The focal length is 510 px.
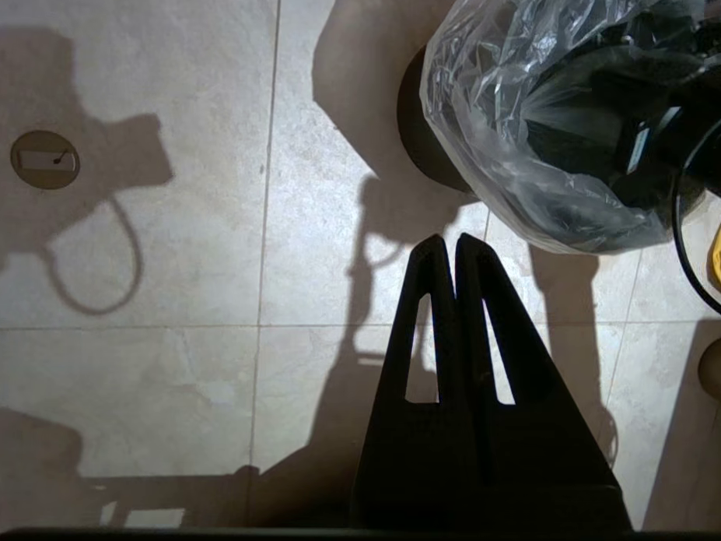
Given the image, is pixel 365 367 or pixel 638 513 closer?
pixel 365 367

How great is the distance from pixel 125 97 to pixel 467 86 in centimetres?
39.1

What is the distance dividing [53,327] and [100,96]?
0.257 meters

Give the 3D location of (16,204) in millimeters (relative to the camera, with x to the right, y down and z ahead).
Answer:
(-355, -68, 545)

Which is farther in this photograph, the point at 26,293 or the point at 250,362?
the point at 250,362

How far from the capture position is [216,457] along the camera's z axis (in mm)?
675

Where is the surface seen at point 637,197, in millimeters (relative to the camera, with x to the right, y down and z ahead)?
(201, -54, 353)

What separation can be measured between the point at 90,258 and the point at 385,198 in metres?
0.347

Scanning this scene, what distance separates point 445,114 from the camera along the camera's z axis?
1.165 ft

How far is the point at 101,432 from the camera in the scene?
0.625 metres

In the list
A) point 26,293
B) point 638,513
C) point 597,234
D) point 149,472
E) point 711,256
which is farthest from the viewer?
point 638,513

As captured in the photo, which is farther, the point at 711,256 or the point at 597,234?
the point at 711,256

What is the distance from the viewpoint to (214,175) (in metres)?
0.593

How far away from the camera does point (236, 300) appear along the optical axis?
63.4cm

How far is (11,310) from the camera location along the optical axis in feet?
1.858

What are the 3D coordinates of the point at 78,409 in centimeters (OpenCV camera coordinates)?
(-33.1, 16.2, 61.0)

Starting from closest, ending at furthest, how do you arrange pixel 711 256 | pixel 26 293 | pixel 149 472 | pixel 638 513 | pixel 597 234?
pixel 597 234 < pixel 26 293 < pixel 149 472 < pixel 711 256 < pixel 638 513

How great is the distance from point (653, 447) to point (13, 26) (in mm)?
1149

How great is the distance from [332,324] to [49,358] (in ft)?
1.059

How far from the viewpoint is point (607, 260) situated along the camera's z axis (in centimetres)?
78.8

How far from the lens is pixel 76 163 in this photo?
55.1cm

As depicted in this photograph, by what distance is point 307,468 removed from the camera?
717 mm

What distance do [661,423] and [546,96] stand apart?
33.63 inches
